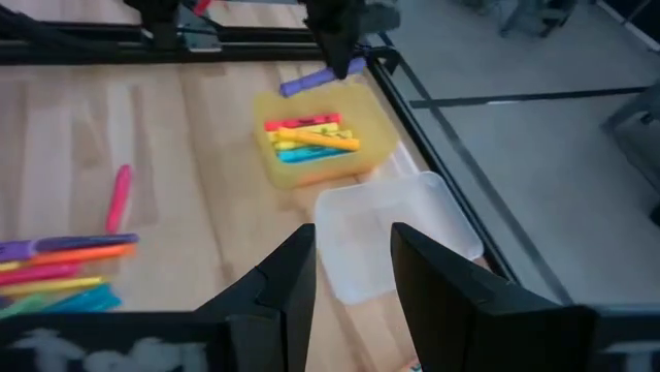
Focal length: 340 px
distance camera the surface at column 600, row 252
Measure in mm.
~1783 millimetres
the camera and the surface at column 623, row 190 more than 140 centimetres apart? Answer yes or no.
yes
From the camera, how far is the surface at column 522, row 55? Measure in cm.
~293.9 centimetres
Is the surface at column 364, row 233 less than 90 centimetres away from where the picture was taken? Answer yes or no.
yes
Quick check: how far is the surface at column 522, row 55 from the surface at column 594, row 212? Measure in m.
~1.629 metres
